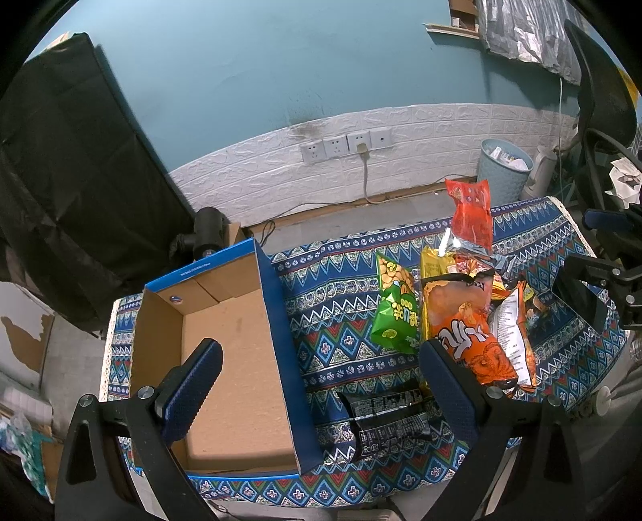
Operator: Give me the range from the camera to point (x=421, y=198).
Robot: about 103.5 centimetres
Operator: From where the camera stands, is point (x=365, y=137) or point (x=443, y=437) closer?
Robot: point (x=443, y=437)
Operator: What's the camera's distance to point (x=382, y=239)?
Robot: about 41.1 centimetres
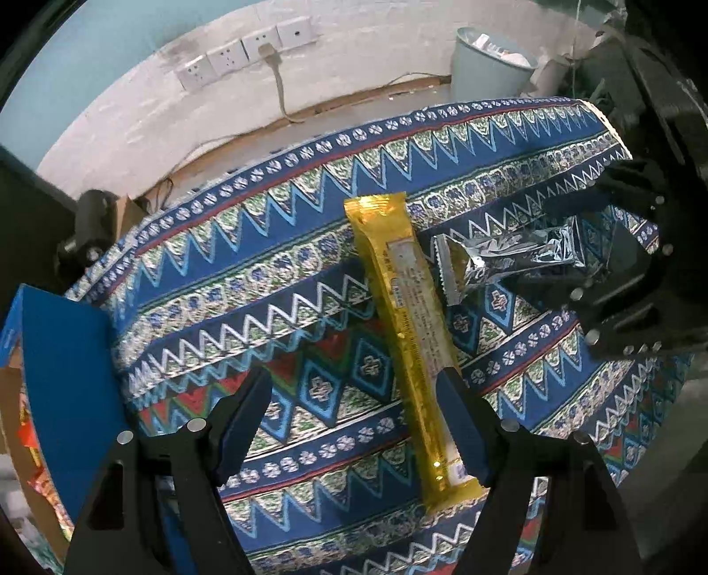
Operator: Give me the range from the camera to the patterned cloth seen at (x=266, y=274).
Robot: about 18.1 centimetres
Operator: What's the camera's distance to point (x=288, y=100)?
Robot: about 58.3 centimetres
